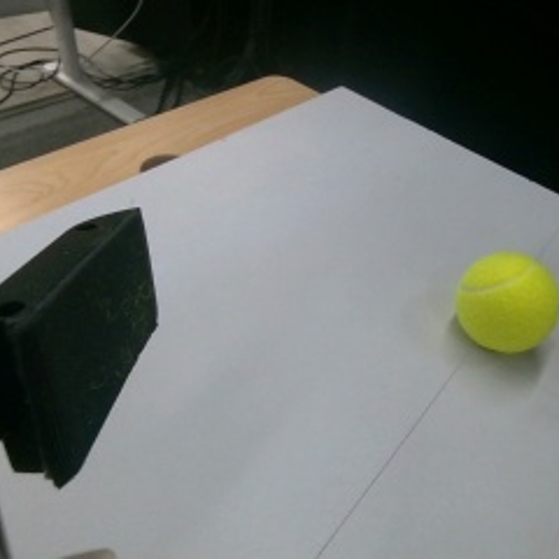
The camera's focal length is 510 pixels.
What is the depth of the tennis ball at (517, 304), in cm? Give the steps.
Actual size: about 6.2 cm
Opposite edges: (460, 286), (557, 318)
Size in the image = sqrt((557 - 460)^2 + (318 - 286)^2) = 102 px
Distance = focal length * actual size / size in the image = 510 * 6.2 / 102 = 31.0 cm
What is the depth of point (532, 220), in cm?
48.0
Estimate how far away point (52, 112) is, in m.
1.693
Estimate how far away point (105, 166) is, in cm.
46.4
